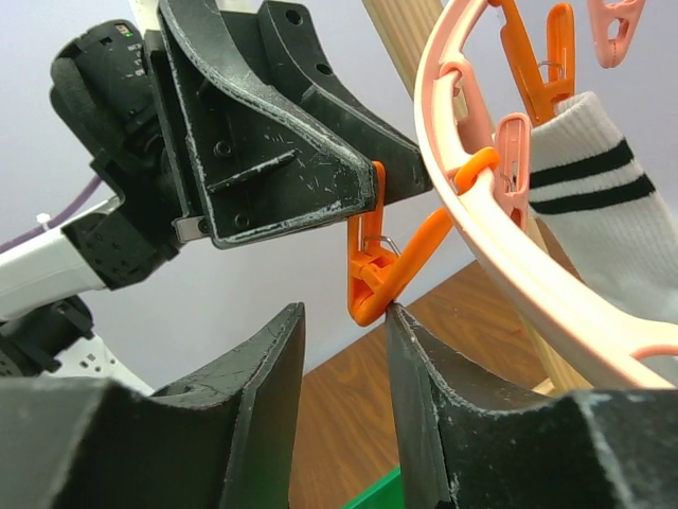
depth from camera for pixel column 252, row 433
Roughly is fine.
about 0.07 metres

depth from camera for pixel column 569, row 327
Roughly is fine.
about 0.08 metres

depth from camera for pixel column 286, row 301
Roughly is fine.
about 0.79 metres

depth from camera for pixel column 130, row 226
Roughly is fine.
about 0.26 metres

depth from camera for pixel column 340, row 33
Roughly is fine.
about 0.69 metres

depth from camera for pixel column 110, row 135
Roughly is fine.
about 0.23 metres

